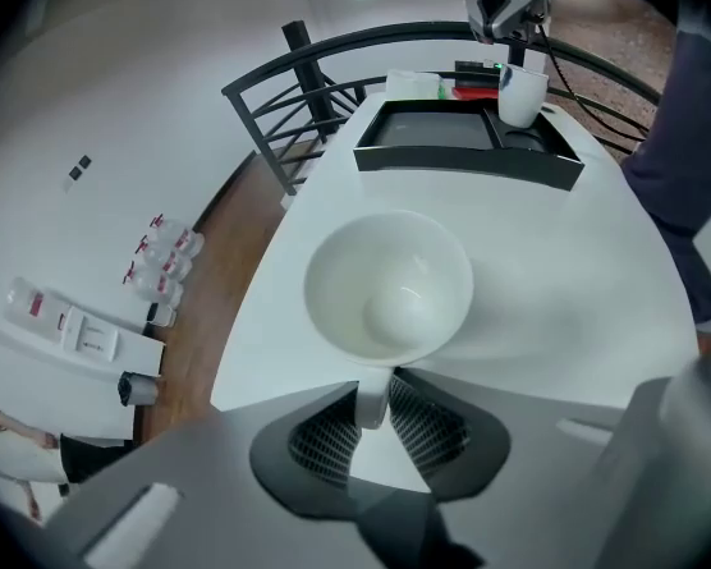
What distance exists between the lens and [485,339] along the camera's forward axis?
109mm

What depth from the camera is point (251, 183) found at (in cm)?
180.3

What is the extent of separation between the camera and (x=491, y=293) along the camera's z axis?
0.394 feet

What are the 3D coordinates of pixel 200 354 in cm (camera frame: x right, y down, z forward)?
(-100.5, 45.3, 104.4)

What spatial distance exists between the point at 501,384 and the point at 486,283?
2.80 inches

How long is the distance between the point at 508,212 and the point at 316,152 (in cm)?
113.9

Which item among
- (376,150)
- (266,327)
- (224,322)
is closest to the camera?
(266,327)

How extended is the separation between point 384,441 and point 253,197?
6.714 ft

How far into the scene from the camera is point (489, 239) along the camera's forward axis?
0.455 feet

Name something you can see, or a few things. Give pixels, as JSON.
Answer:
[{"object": "cup", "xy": [390, 294]}]

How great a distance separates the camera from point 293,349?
142 mm

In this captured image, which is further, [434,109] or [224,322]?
[224,322]

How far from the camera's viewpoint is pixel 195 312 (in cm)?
121.0

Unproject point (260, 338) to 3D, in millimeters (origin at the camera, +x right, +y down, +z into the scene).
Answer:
(-81, 46, 154)

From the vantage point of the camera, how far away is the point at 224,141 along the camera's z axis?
162.4 cm

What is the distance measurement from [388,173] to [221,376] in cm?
27.1

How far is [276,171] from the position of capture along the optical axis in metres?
1.134

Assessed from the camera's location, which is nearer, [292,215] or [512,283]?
[512,283]
